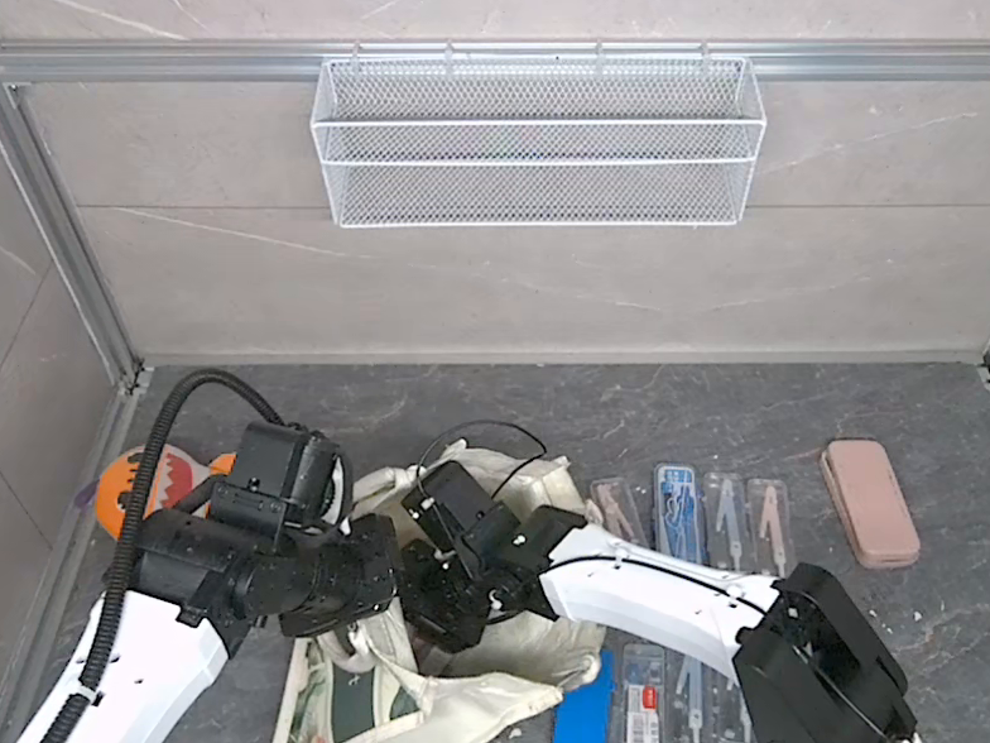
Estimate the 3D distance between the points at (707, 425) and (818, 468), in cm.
14.4
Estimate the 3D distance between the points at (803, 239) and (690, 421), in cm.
26.0
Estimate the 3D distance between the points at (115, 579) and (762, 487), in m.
0.782
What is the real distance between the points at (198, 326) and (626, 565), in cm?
79.6
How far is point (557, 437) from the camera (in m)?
1.153
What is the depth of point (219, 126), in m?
1.004
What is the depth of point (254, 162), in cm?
103.7
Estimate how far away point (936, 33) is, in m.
0.931
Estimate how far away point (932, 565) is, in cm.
103.5
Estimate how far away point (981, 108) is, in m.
0.997
